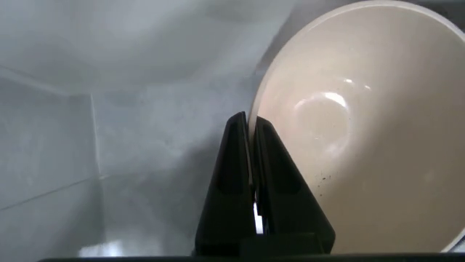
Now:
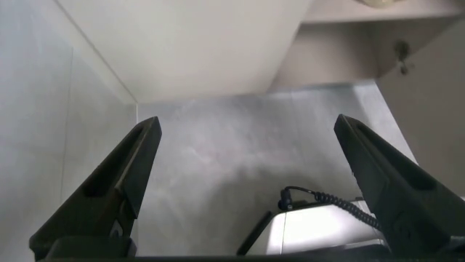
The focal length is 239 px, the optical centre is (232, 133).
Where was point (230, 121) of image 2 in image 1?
[205, 104]
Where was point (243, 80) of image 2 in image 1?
[212, 66]
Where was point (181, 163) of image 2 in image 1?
[148, 157]
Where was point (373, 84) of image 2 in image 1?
hidden
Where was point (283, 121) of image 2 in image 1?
hidden
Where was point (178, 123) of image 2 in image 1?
[141, 108]
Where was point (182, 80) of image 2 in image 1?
[127, 72]
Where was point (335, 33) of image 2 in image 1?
out of view
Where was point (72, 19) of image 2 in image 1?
out of view
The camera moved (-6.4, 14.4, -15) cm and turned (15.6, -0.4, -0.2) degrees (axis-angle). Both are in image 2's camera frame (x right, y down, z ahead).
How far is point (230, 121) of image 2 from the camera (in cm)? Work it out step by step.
In image 1: (205, 104)
Lens distortion: small
Corrected for the turn = (205, 104) rotated by (-15.6, 0.4, 0.2) degrees = (207, 169)
Shift in y = 169 - 121 = 48 px
Pixels from centre = 169 - 133 = 36 px
Depth = (focal length · move down - pixels from centre · move ahead) / shift = (239 · 14.4 - 36 · (-15)) / 48 = (3441.6 - (-540)) / 48 = 3981.6 / 48 = 83.0 cm
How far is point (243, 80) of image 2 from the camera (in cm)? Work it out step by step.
In image 1: (212, 66)
Lens distortion: small
Corrected for the turn = (212, 66) rotated by (-15.6, 0.4, 0.2) degrees = (215, 133)
Shift in y = 133 - 80 = 53 px
Pixels from centre = 133 - 133 = 0 px
Depth = (focal length · move down - pixels from centre · move ahead) / shift = (239 · 14.4 - 0 · (-15)) / 53 = (3441.6 - 0) / 53 = 3441.6 / 53 = 64.9 cm
